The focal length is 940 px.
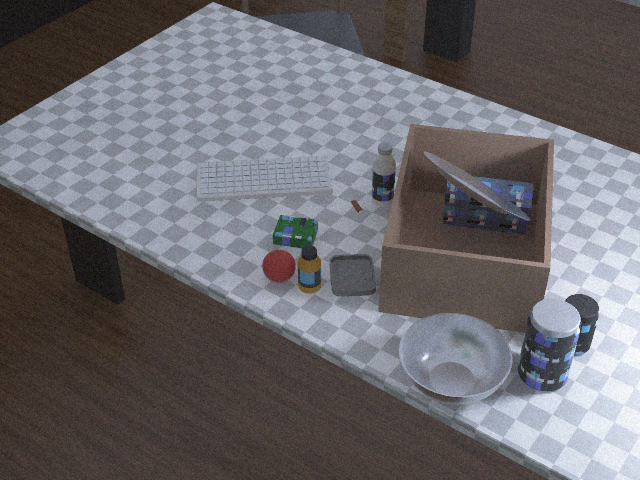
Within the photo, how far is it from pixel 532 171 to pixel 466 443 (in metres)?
1.028

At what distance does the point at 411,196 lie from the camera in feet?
6.847

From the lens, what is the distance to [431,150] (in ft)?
6.645

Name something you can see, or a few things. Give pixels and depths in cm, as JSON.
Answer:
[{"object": "bottle", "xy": [309, 270], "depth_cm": 182.0}]

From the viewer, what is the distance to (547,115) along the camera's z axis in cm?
400.6

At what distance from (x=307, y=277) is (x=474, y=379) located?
1.237ft

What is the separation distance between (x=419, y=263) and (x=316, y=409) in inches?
47.73

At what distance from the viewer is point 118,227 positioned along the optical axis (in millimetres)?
2015

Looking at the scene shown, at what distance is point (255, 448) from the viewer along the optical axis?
2717 millimetres

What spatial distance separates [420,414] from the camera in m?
2.808

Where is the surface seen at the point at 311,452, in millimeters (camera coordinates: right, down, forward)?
(-24, 609, 2706)

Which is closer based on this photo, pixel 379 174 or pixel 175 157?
pixel 379 174

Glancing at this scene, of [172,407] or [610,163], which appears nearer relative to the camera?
[610,163]

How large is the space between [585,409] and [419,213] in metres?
0.587

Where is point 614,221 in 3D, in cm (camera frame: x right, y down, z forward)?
(63.1, -4.0, 202.5)

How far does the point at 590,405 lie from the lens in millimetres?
1649

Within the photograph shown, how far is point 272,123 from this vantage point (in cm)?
230.9

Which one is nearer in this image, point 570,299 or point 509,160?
point 570,299
